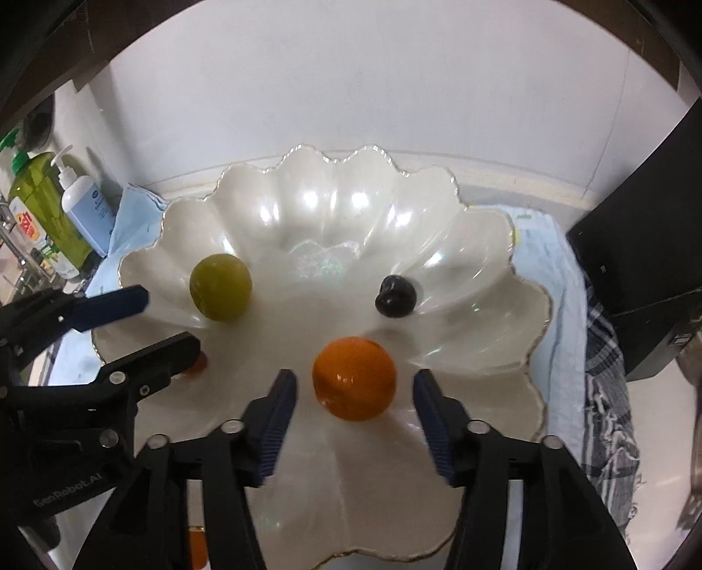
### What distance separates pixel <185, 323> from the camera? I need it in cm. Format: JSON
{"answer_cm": 18.3}

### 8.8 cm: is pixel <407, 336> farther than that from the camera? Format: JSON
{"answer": true}

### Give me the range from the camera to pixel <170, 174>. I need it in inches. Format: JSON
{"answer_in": 9.5}

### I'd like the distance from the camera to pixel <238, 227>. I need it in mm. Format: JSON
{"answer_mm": 219}

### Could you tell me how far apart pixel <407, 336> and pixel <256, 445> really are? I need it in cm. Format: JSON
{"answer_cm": 12.4}

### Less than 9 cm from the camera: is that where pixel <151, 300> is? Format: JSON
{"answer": false}

